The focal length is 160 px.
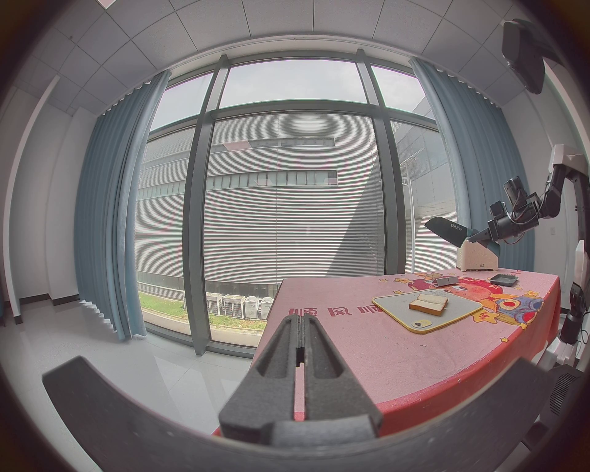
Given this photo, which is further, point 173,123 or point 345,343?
point 173,123

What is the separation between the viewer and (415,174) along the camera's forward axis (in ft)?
3.49

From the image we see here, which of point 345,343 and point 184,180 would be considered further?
point 184,180

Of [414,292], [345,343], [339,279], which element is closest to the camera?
[345,343]

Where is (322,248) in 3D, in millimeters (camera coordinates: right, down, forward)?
(201, 91, 1114)

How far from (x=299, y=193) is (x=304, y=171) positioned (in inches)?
6.89

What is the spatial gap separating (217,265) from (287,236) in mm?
588

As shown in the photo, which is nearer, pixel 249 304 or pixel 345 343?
pixel 345 343

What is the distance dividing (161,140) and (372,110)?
1.99 metres

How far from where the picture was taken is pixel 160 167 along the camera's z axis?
1.15 metres

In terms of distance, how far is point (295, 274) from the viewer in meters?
1.12

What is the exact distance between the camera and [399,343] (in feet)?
0.66

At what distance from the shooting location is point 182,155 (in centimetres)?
113.3

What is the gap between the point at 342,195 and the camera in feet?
3.65

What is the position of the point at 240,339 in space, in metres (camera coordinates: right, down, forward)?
(-0.427, 0.826, 1.099)

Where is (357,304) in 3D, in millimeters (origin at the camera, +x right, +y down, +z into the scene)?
(161, 178, 375)

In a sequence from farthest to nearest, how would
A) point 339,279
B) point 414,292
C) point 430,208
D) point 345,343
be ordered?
point 430,208
point 339,279
point 414,292
point 345,343

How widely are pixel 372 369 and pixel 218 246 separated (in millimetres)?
1195

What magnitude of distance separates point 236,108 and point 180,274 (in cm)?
147.3

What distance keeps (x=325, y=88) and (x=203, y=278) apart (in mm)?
1940

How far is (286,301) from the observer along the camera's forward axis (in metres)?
0.41

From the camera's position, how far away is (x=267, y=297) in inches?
44.16

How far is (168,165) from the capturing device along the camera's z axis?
1.14 metres
